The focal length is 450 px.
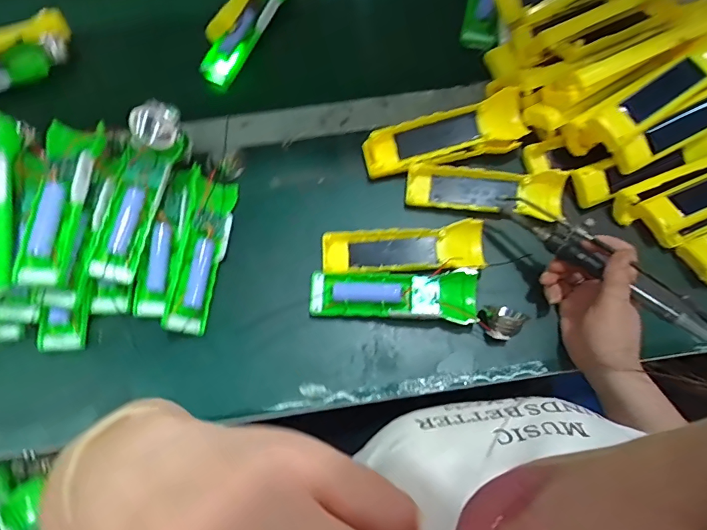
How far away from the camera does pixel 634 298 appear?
0.39 m

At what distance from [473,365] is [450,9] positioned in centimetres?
86.6

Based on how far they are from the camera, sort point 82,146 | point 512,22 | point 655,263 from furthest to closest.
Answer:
point 512,22, point 655,263, point 82,146

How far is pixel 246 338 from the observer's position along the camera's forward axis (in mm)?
458

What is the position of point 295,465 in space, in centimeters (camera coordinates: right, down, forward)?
(-1.6, 5.4, 12.1)

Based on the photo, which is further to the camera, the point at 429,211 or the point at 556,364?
the point at 429,211

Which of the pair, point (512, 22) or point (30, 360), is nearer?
point (30, 360)

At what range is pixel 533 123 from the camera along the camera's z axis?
1.644 feet

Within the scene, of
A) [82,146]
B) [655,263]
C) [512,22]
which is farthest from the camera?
[512,22]

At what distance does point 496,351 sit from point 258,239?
27.1 cm

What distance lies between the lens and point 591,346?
0.40m

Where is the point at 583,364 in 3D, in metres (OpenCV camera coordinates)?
(0.212, 0.092, 0.419)

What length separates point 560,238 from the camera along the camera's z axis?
41.6 centimetres

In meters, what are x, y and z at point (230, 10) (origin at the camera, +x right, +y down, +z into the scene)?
(-0.148, -0.306, 0.546)

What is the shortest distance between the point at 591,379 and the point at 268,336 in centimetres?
30.9

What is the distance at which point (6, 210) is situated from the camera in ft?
1.38

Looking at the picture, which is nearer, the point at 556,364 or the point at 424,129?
the point at 556,364

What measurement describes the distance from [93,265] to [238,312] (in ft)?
0.47

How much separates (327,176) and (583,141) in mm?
280

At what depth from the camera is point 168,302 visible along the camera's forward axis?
443 mm

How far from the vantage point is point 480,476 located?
0.884ft

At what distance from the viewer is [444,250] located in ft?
1.55

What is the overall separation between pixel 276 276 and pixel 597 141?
0.36 meters
